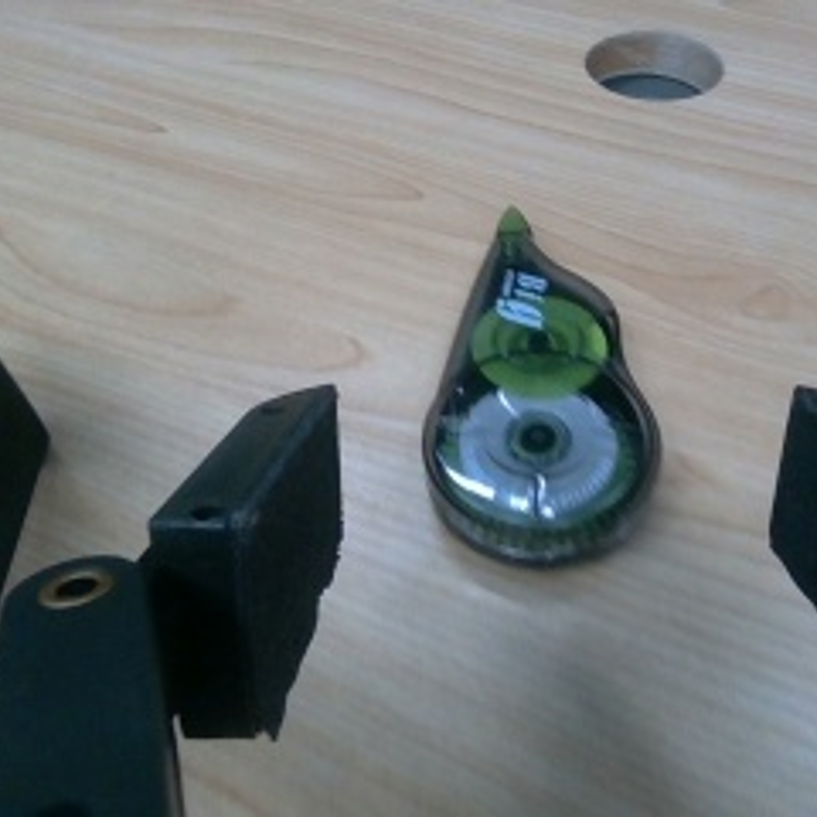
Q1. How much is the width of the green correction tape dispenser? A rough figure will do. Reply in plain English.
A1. Looks like 5 cm.

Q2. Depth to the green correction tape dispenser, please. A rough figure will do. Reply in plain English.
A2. Somewhere near 15 cm.

